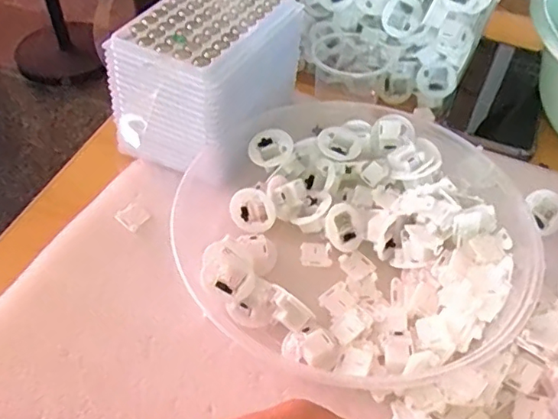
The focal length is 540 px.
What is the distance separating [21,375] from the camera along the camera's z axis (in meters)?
0.310

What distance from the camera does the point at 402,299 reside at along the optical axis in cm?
34.5

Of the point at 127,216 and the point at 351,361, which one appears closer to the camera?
the point at 351,361

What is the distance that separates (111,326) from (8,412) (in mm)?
70

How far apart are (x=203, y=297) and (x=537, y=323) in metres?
0.207

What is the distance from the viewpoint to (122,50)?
38.6 cm

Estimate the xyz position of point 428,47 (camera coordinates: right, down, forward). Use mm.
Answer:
(123, -134, 451)

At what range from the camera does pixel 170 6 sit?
1.339 feet

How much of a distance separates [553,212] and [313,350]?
0.702ft

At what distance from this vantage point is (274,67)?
422 mm

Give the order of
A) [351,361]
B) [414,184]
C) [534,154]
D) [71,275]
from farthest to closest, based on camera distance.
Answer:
[534,154] → [414,184] → [71,275] → [351,361]

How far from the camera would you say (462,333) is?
0.324 metres

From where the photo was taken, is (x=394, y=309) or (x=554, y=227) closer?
(x=394, y=309)

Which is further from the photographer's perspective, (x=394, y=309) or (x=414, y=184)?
(x=414, y=184)

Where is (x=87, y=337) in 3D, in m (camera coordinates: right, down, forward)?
(-0.114, 0.076, 0.325)

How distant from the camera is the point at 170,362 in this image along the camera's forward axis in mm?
322

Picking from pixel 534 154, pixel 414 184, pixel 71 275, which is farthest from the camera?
pixel 534 154

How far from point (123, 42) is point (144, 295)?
0.579 feet

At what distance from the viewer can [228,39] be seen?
1.249 ft

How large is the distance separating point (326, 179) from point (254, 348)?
0.450ft

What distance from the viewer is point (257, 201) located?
383 mm

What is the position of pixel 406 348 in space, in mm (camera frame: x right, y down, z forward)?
(73, 79, 311)

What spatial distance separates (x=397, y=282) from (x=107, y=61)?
0.256 meters
